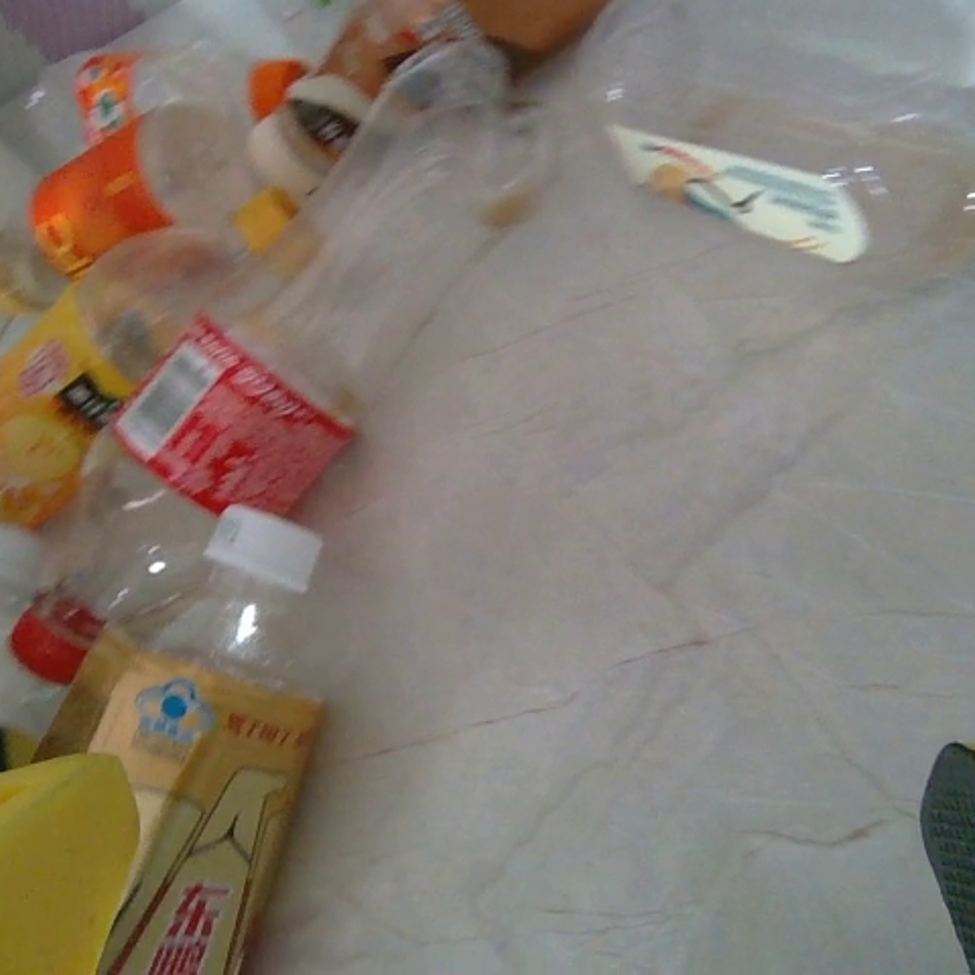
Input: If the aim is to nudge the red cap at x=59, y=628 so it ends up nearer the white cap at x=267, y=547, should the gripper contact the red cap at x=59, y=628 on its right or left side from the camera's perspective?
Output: left
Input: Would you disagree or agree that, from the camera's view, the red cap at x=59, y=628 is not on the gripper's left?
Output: disagree
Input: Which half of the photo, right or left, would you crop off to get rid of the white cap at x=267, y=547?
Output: left
